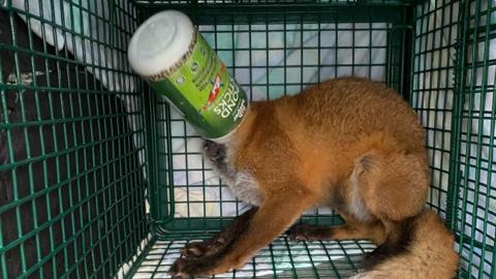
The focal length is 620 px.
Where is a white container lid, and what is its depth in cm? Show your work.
Position in the image: (160, 42)
Edge pixels: (132, 68), (187, 17)
Size in pixels = √((187 - 132)² + (68 - 17)²) = 75 px
Real size ≈ 10.3 cm
Depth = focal length × real size / size in pixels = 620 × 10.3 / 75 = 85.1 cm
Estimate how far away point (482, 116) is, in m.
0.911
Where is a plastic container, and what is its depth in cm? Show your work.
Position in the image: (187, 73)
Edge pixels: (144, 22), (235, 128)
Size in pixels = √((235 - 144)² + (128 - 22)²) = 140 px
Real size ≈ 19.4 cm
Depth = focal length × real size / size in pixels = 620 × 19.4 / 140 = 85.9 cm
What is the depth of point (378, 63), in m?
1.168
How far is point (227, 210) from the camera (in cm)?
118.7
